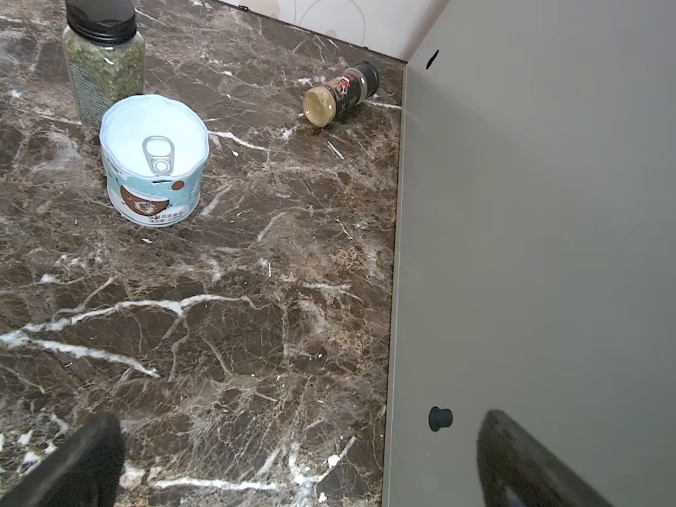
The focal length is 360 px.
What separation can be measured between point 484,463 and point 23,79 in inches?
16.00

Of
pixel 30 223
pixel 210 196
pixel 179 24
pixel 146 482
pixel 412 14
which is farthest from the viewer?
pixel 412 14

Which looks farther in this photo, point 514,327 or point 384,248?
point 384,248

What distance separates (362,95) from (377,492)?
0.373m

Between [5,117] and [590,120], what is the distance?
416mm

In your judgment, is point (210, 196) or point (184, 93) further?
point (184, 93)

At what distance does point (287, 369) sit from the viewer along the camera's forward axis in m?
0.286

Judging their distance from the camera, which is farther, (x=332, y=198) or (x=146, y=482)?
(x=332, y=198)

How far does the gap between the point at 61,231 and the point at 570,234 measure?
333mm

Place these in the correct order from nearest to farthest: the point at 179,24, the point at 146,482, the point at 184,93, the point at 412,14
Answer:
the point at 146,482 → the point at 184,93 → the point at 179,24 → the point at 412,14

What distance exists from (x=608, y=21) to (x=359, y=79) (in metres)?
0.242

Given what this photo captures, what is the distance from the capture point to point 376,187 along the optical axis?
41.2 centimetres

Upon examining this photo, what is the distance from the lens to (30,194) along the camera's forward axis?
246 mm

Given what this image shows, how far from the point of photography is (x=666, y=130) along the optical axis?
0.585 feet

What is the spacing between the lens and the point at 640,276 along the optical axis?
170 millimetres

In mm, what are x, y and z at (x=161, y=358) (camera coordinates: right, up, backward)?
(-126, -70, -247)

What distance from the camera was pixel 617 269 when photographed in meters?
0.180

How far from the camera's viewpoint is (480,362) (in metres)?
0.237

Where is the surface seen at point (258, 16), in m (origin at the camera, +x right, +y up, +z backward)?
(-0.105, 0.292, -0.446)

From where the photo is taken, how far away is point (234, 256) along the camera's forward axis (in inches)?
11.88

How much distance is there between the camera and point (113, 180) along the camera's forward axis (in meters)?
0.244

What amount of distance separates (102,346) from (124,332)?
16mm

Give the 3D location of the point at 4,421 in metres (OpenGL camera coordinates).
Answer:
(-0.198, -0.093, -0.196)
